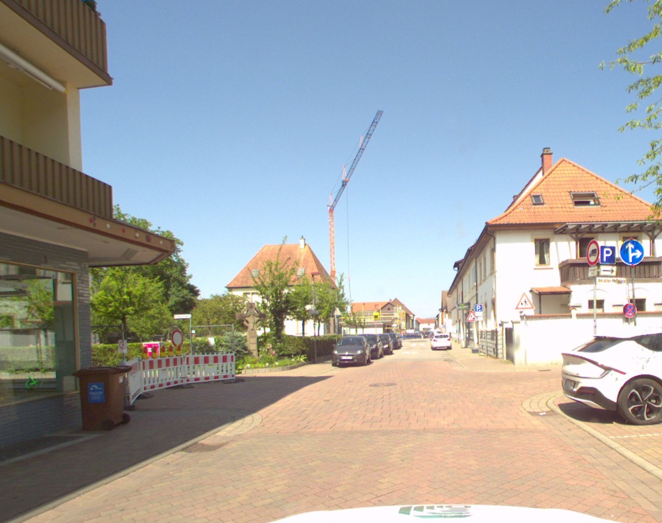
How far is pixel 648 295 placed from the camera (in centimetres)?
1849

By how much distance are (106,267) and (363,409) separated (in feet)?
21.0

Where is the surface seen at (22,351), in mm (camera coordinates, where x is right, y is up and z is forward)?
(-12943, -4090, 22500)

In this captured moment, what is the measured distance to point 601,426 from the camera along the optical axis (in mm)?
5887

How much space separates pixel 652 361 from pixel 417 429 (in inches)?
152

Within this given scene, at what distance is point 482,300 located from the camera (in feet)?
93.4

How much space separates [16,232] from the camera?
801 centimetres

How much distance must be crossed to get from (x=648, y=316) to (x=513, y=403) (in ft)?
38.6

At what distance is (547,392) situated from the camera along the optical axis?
9706 millimetres

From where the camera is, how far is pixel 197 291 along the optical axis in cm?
8393

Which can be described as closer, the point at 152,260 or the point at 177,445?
the point at 177,445

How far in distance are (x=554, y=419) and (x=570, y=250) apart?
54.4 ft

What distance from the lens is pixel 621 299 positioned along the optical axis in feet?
61.4

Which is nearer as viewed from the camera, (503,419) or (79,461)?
(79,461)

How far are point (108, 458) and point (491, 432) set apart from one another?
524cm

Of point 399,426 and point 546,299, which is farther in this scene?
point 546,299

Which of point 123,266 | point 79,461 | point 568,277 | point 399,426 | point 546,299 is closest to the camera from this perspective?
point 79,461

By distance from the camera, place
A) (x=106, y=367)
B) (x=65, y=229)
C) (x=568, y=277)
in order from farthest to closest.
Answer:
(x=568, y=277)
(x=106, y=367)
(x=65, y=229)

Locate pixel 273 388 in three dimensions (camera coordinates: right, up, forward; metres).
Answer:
(-1.59, -3.69, 13.33)

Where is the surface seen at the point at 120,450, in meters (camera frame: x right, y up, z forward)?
(-2.84, -2.64, 6.68)

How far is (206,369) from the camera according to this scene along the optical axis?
641 inches

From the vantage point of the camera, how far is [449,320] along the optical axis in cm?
7466

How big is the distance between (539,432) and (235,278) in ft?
188
